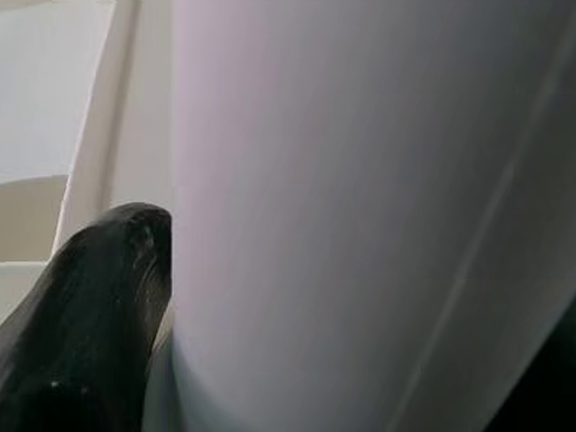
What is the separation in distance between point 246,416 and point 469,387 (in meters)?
0.022

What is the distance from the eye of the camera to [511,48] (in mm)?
42

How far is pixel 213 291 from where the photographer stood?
0.056m

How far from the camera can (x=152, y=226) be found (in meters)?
0.078

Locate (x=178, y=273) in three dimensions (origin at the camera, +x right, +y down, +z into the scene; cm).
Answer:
(-1.2, 0.6, 6.2)

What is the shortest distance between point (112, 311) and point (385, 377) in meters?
0.029

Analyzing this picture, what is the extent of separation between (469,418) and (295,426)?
17 millimetres

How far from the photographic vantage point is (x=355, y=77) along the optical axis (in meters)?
0.044

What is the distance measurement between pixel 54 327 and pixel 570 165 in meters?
0.051

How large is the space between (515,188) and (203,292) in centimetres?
3.0

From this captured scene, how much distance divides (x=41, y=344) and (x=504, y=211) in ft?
0.151

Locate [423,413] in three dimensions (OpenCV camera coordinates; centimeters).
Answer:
(1.3, 1.8, 5.8)

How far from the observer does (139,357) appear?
0.066 m

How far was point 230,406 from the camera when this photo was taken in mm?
62

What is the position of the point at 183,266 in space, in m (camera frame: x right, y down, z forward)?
(-0.011, 0.005, 0.060)

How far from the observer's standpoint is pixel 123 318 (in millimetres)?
64

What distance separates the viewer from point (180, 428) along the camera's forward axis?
6.9 cm

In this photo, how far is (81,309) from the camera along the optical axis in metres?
0.062
